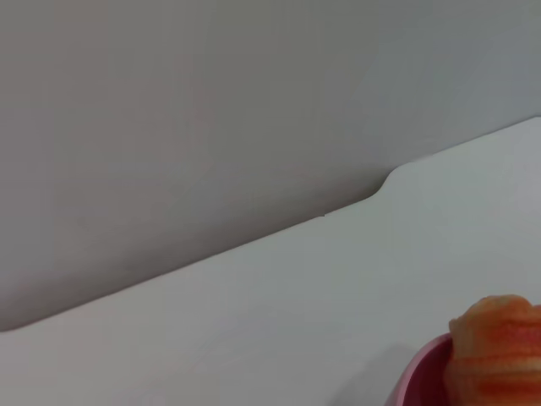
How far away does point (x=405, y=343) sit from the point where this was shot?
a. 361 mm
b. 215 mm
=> a
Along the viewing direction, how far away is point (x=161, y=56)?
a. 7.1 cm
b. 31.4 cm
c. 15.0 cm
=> b
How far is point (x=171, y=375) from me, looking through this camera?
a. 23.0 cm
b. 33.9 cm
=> b
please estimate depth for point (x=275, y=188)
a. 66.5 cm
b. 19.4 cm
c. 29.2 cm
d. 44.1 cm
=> d
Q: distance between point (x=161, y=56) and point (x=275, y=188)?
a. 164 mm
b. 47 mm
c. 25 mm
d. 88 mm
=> a
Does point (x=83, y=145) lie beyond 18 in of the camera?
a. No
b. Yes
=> a
